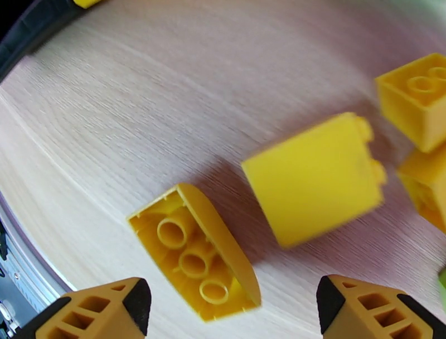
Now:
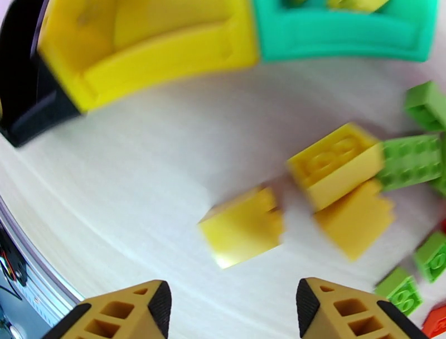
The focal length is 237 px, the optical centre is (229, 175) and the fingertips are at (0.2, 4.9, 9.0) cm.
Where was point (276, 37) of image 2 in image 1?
out of view
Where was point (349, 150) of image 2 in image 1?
out of view
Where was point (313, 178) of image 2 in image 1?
[421, 98]
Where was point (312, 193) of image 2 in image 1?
[427, 117]
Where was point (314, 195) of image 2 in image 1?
[429, 120]
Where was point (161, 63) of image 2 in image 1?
out of view
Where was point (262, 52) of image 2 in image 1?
out of view
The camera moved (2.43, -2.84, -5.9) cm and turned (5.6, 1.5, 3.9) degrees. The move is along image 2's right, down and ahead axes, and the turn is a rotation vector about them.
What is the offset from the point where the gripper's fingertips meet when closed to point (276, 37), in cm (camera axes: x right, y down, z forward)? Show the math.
Match in image 1: out of view, so can't triangulate
Depth by eye ≈ 9.9 cm
Right of the camera ≈ 2.3 cm
Down from the camera ≈ -6.8 cm
Offset = (right, down, depth) - fingertips = (2.3, -6.8, 9.9) - (0.2, 4.9, 9.0) = (2.1, -11.7, 0.9) cm
Between the fingers? no
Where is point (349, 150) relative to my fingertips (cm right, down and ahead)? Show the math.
Match in image 1: out of view, so can't triangulate
Depth by eye ≈ 11.6 cm
Right of the camera ≈ 6.6 cm
Down from the camera ≈ -1.4 cm
Offset = (right, down, depth) - fingertips = (6.6, -1.4, 11.6) - (0.2, 4.9, 9.0) = (6.4, -6.3, 2.6) cm
Between the fingers? no
